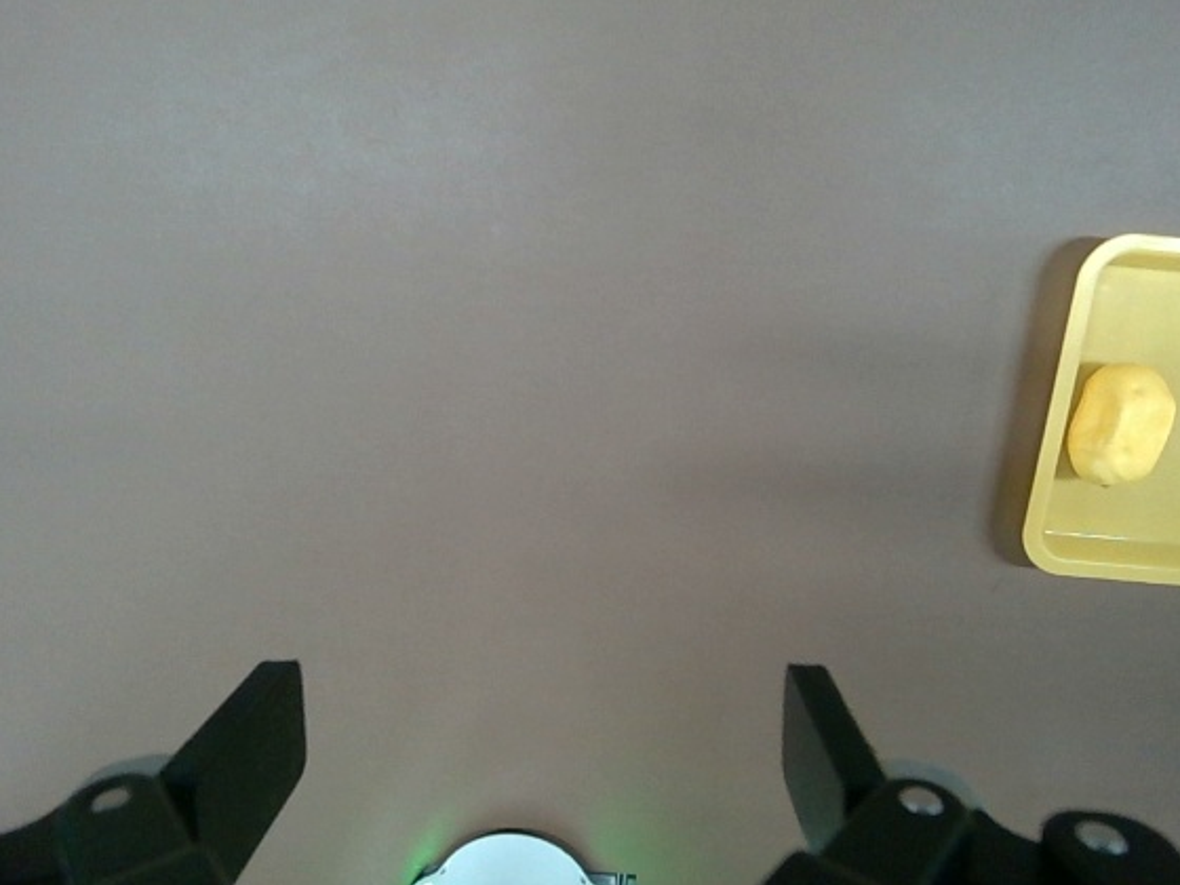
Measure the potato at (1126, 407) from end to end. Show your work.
Physical size: about 9.0 cm
Edge pixels: (1098, 480), (1143, 367)
Apparent size = sqrt((1143 - 1098)^2 + (480 - 367)^2) = 122 px
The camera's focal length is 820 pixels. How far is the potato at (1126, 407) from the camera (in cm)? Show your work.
Distance = focal length * physical size / apparent size = 820 * 9.0 / 122 = 60.5 cm
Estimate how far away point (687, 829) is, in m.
0.725
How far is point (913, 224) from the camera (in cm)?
60.7
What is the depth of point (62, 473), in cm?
67.5
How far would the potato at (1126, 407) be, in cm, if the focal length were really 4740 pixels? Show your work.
Distance = focal length * physical size / apparent size = 4740 * 9.0 / 122 = 349.7 cm
